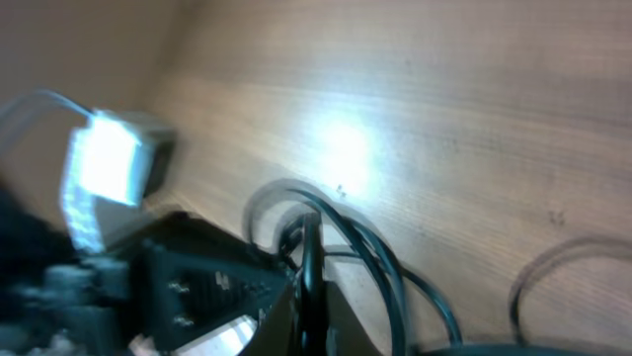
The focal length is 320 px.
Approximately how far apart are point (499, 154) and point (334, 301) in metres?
0.323

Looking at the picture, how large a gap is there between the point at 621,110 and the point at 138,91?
0.839m

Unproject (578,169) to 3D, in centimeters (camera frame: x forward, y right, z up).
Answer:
(29.5, 24.7, 0.7)

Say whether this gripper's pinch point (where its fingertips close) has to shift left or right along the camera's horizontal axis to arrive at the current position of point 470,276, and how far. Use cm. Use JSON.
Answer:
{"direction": "right", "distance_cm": 16.0}

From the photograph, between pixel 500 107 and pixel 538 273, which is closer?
pixel 538 273

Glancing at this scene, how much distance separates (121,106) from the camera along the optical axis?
2.396 feet

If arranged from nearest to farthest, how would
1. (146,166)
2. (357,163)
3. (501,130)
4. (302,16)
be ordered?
(146,166)
(501,130)
(357,163)
(302,16)

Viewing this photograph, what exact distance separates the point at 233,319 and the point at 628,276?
1.038 feet

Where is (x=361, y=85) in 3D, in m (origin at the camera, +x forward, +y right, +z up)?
(0.441, 0.068, 0.126)

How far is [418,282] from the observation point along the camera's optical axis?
1.137ft

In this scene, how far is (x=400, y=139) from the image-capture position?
394mm

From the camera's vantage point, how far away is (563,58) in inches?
12.62

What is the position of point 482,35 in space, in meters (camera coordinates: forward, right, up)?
(0.369, 0.197, 0.165)

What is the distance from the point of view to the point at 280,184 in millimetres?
476

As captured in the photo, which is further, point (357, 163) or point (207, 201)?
point (207, 201)

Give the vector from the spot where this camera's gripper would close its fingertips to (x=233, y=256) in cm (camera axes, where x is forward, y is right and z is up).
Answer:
(8.5, -4.4, -1.0)

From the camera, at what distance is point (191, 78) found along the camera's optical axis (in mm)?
665

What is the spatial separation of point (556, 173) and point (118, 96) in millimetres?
809

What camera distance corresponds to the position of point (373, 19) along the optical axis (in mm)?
454

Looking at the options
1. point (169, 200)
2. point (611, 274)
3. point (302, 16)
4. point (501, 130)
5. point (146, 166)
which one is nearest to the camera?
point (146, 166)

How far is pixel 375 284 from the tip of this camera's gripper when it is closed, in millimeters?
297

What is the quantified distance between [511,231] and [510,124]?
0.112m

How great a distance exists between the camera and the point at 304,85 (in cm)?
49.6

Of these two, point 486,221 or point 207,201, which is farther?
point 207,201

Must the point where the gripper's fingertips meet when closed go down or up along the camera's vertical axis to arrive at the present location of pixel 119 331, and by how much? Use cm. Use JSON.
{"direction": "down", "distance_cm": 4.5}

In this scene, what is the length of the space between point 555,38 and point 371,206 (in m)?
0.262

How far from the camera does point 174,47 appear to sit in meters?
0.730
